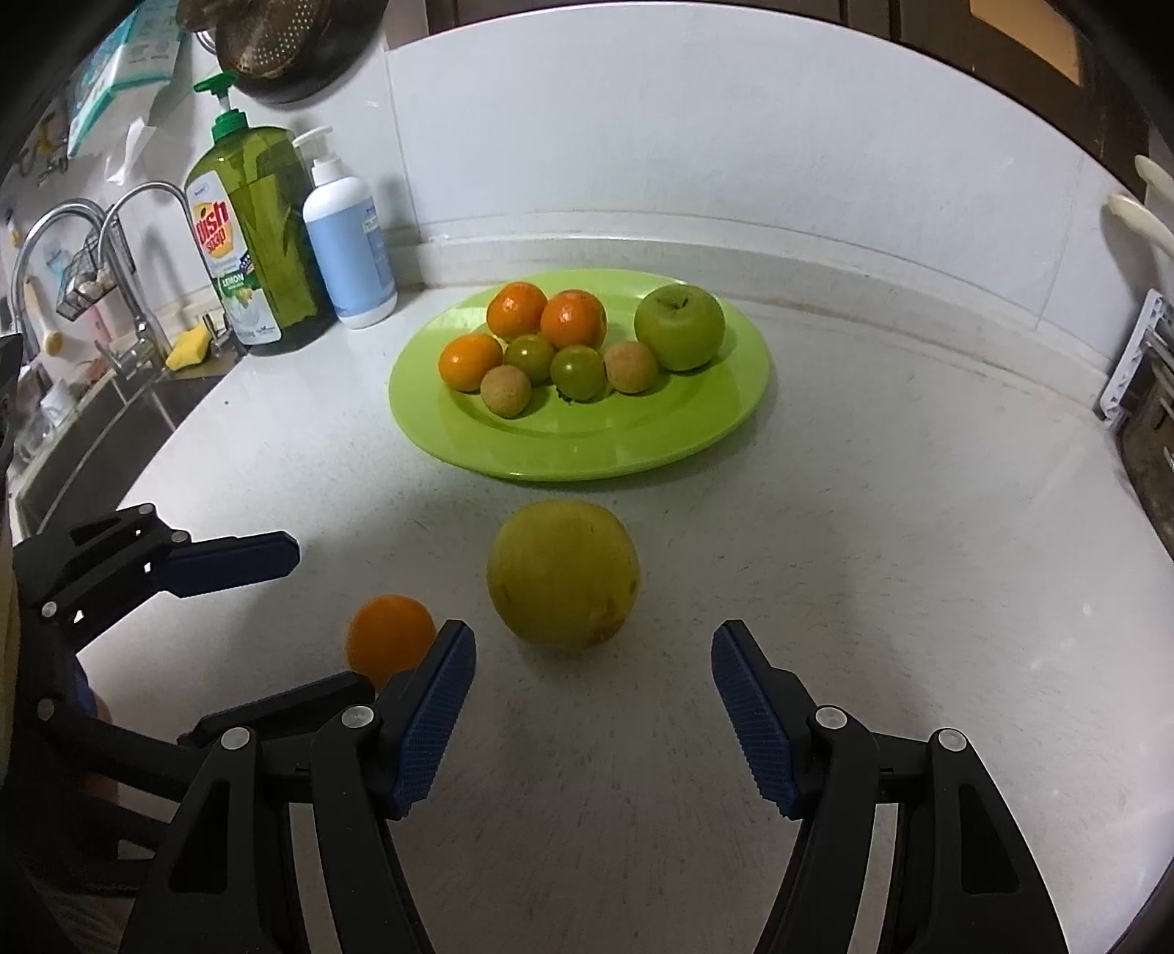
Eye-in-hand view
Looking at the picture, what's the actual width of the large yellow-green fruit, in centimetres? 4.8 centimeters
